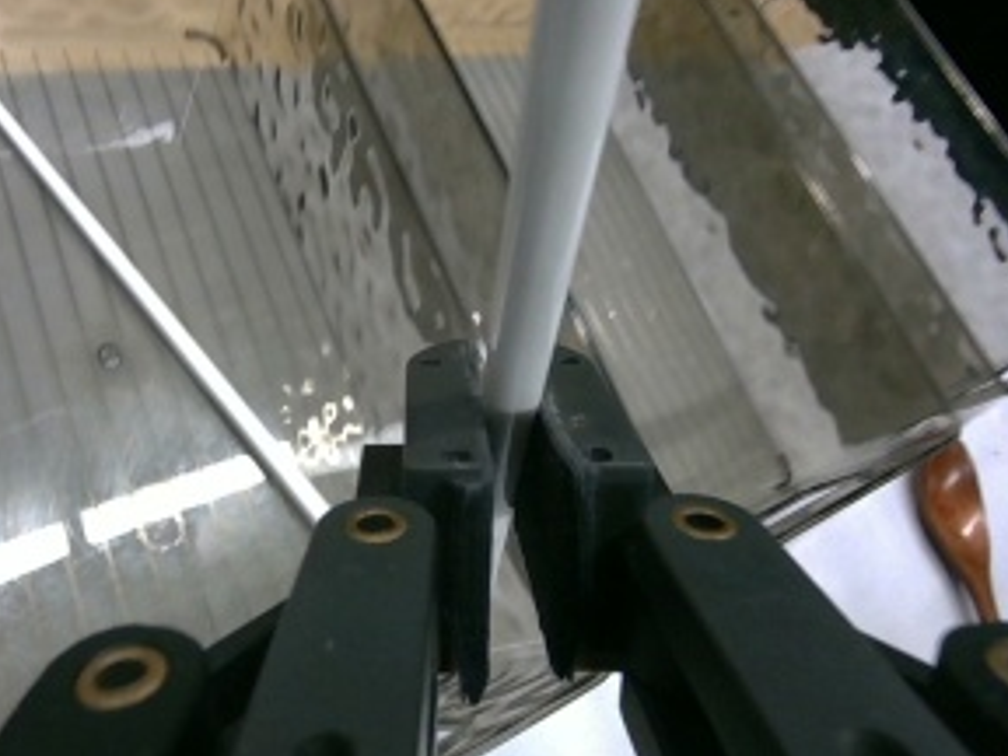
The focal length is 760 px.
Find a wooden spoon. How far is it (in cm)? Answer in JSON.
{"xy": [957, 516], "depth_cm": 35.3}
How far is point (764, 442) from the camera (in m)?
0.336
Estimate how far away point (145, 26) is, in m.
0.277
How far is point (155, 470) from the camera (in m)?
0.221
